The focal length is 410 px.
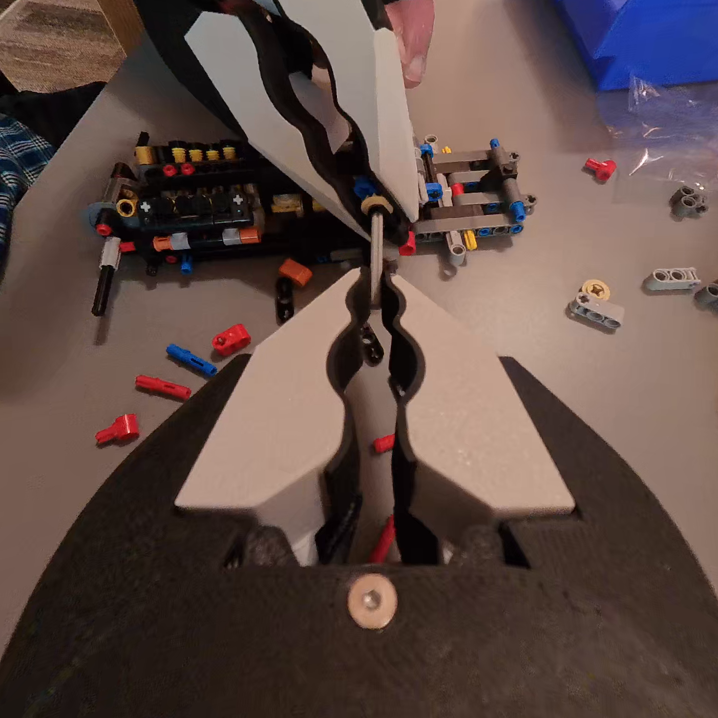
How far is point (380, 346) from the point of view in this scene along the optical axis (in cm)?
18.2

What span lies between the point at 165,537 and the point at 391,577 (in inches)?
1.31

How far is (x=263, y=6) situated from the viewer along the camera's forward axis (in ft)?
0.48

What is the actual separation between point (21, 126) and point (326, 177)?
0.31m

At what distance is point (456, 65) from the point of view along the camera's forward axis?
0.823ft

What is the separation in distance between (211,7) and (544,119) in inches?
7.52

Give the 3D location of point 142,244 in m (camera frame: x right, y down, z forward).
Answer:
(-0.099, -0.054, 0.190)

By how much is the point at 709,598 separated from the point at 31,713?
78 millimetres

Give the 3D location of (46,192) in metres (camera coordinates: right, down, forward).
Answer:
(-0.169, -0.092, 0.224)

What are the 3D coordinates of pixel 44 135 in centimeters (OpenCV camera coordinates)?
(-25.1, -18.1, 32.6)

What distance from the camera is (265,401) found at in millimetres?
84

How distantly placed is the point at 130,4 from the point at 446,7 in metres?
0.52

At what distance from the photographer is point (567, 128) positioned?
0.23 meters

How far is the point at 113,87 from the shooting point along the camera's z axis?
0.828 feet

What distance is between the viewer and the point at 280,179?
185mm

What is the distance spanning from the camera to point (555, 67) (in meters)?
0.25

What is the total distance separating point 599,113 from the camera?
231 millimetres
